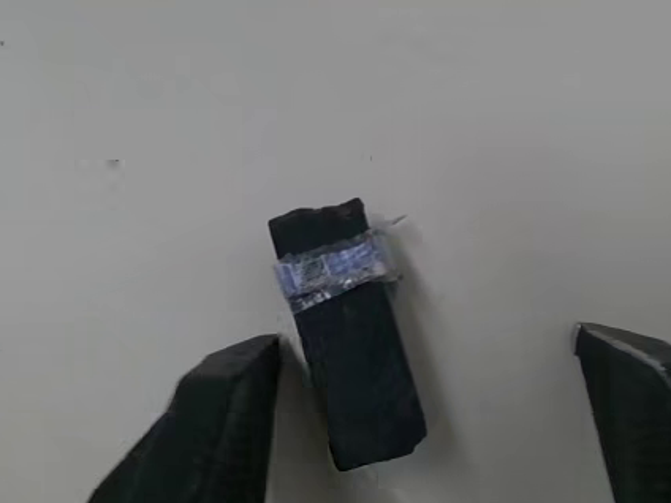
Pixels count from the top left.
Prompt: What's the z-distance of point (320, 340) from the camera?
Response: Approx. 9.4 centimetres

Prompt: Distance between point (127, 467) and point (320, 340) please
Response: Approx. 3.5 centimetres

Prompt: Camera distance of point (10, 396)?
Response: Approx. 11.5 centimetres

